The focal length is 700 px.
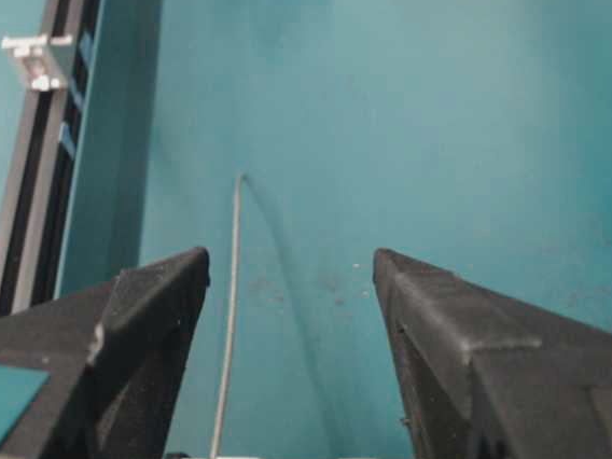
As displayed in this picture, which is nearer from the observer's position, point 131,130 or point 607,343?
point 607,343

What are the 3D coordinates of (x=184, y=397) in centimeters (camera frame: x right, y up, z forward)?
(-4.8, -6.6, 27.3)

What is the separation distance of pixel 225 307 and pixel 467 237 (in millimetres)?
108

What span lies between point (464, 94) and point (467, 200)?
0.062 m

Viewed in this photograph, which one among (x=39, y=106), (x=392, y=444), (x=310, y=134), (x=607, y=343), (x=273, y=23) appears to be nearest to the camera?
(x=607, y=343)

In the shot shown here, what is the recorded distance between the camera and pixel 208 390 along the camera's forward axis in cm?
27.4

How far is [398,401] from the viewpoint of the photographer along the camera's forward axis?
10.61 inches

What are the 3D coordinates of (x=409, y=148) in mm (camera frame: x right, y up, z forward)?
(49, 38, 330)

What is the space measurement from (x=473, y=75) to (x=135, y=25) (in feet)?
0.596

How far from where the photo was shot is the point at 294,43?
36.8cm

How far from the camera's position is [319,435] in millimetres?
264

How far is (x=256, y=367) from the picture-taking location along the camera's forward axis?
27.8 cm

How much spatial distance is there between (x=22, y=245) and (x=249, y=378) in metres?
0.104

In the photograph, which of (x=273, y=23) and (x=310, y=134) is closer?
(x=310, y=134)

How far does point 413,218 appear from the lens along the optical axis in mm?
311

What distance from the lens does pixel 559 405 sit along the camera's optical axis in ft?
0.241

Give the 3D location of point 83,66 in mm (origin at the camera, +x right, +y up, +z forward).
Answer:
(-105, 77, 330)

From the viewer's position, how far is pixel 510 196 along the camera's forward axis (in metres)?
0.314

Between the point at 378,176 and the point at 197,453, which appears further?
the point at 378,176

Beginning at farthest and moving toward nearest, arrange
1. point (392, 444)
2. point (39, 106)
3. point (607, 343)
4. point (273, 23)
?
point (273, 23)
point (39, 106)
point (392, 444)
point (607, 343)

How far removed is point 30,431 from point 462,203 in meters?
0.267

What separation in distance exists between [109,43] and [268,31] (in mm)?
85

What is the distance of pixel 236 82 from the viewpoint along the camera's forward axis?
356 mm
